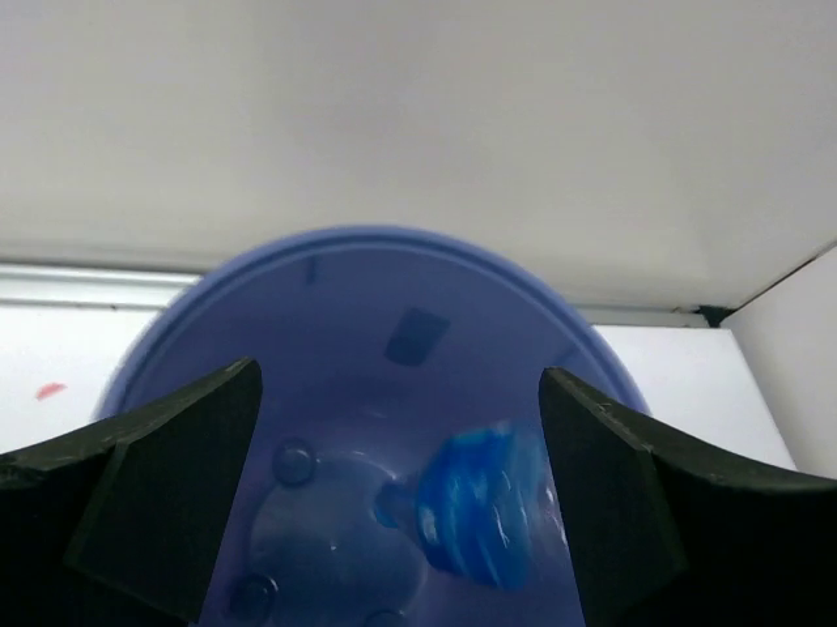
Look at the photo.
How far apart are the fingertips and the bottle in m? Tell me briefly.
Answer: Close to 0.163 meters.
